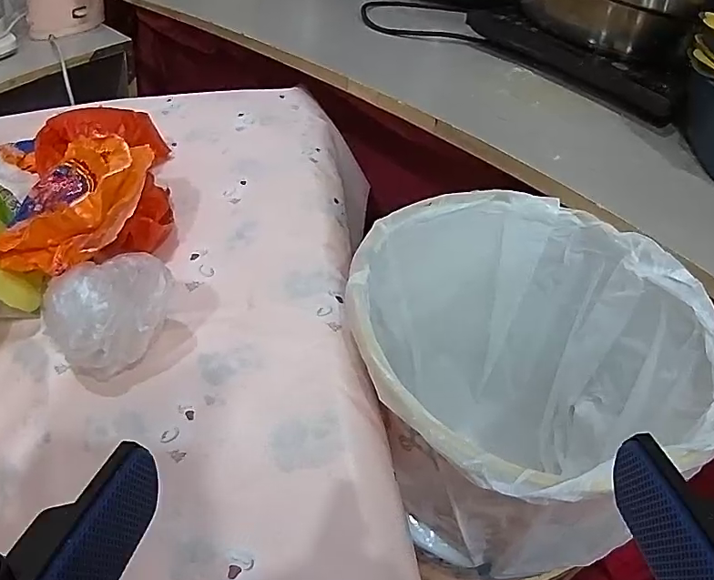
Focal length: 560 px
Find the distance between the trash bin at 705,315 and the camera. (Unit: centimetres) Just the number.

32.1

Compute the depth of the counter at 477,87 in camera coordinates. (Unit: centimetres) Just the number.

54.6

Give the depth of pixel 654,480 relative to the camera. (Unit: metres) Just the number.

0.086

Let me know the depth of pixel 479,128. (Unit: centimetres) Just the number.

47.5

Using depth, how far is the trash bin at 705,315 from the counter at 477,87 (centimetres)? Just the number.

33.5

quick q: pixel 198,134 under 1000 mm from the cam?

Yes

